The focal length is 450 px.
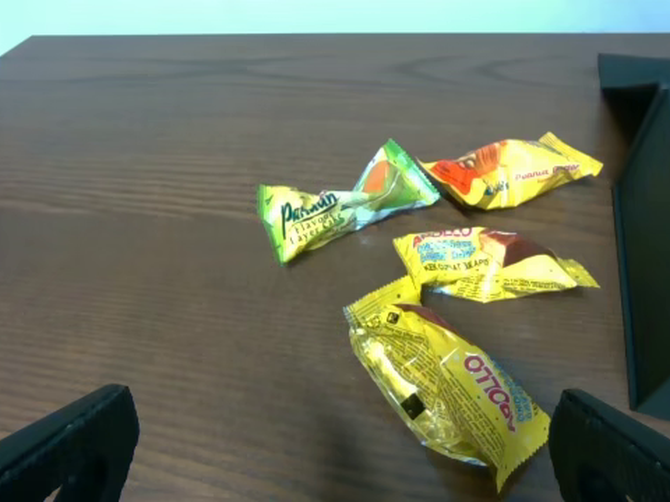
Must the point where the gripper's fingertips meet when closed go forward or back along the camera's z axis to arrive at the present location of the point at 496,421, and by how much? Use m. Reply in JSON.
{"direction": "forward", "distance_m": 0.100}

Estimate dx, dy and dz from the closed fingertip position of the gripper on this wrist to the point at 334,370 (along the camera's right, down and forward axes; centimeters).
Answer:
(0.0, 3.1, 15.2)

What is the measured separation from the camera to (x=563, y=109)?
1.353 ft

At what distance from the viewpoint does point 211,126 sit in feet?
1.42

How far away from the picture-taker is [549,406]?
8.85 inches

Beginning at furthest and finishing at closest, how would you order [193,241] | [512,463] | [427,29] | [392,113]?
[427,29]
[392,113]
[193,241]
[512,463]

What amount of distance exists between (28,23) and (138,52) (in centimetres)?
20.6

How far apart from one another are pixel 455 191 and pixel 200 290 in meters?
0.18

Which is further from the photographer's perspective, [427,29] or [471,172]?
[427,29]

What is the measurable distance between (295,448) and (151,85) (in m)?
0.44

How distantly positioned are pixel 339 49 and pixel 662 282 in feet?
1.42

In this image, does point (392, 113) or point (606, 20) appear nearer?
point (392, 113)

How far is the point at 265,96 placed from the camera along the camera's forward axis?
0.47 metres

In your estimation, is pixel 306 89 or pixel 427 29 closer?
pixel 306 89

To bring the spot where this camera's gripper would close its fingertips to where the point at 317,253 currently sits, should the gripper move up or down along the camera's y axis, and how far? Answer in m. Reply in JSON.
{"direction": "up", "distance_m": 0.032}

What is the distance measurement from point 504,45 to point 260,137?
0.31 meters

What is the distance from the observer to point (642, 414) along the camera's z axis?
0.22 m

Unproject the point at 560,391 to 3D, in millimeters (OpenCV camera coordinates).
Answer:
(116, 72, 230)

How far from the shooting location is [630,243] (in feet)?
0.91

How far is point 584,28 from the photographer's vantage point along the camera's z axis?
548 millimetres

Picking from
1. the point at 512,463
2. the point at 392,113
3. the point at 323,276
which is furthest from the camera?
the point at 392,113

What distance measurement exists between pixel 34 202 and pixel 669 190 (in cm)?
44.5

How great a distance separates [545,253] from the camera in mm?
261

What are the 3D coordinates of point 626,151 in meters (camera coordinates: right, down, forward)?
(0.236, -0.081, 0.363)

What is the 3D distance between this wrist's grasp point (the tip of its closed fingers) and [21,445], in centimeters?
5.5

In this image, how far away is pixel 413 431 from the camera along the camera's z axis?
0.21 metres

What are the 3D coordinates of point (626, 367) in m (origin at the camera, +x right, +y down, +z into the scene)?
(0.154, 0.062, 0.236)
